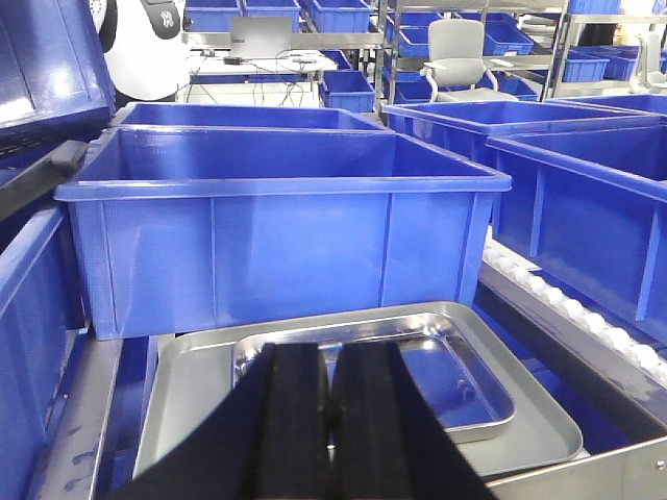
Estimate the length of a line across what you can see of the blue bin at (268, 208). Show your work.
Physical size ≈ 45.9 cm
Opposite edges: (73, 227), (510, 186)
Size in the image = √((510 − 73)² + (227 − 186)²) = 439 px
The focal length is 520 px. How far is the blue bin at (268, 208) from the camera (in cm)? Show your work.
Distance = focal length × physical size / size in the image = 520 × 45.9 / 439 = 54.4 cm
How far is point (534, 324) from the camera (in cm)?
56.4
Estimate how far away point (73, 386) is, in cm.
46.9
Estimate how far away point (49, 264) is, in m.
0.471
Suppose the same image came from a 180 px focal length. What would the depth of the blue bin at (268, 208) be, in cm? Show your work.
Distance = focal length × physical size / size in the image = 180 × 45.9 / 439 = 18.8 cm
